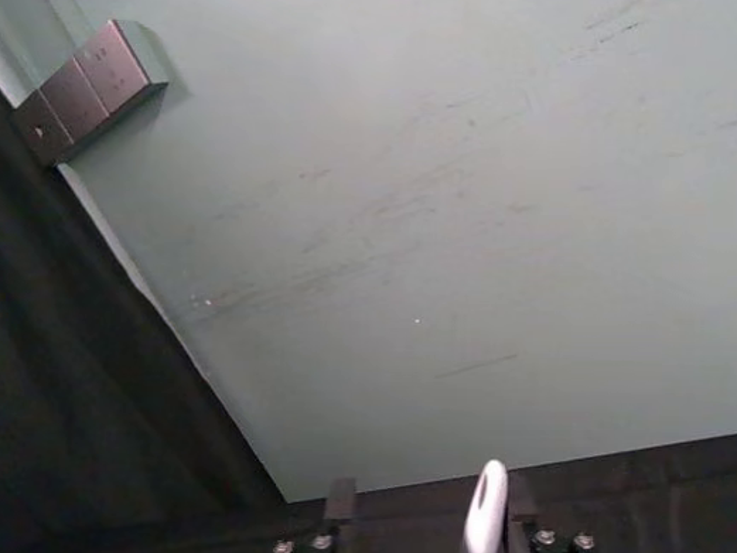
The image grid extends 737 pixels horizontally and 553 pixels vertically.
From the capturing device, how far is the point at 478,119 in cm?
64.1

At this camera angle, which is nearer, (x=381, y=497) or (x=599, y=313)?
(x=381, y=497)

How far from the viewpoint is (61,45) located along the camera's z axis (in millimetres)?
802

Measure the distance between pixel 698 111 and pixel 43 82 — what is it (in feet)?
2.836

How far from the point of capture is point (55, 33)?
79.7 cm

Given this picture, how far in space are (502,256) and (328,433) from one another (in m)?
0.433

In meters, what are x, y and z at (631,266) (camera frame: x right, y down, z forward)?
(0.309, -0.012, 0.642)

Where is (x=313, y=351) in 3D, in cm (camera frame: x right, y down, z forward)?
(-8.4, 11.6, 86.3)

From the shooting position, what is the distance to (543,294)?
0.693 metres

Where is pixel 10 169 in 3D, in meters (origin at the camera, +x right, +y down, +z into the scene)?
(-0.527, -0.158, 0.839)

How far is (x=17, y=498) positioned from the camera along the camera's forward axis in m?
0.811

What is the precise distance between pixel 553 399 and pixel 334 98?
1.603ft

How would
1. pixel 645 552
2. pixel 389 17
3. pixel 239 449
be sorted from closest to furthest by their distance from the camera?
1. pixel 645 552
2. pixel 389 17
3. pixel 239 449

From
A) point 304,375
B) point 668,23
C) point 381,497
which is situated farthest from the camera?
point 304,375

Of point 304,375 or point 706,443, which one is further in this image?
point 304,375

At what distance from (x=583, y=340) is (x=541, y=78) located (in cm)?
32.3

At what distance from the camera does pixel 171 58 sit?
0.750 metres

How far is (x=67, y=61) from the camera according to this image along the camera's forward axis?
0.766m

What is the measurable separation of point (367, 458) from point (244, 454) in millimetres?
220

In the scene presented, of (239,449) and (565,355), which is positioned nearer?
(565,355)

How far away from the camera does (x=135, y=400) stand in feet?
3.010

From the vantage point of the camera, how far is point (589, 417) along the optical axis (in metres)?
0.738

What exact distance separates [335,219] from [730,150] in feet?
1.526
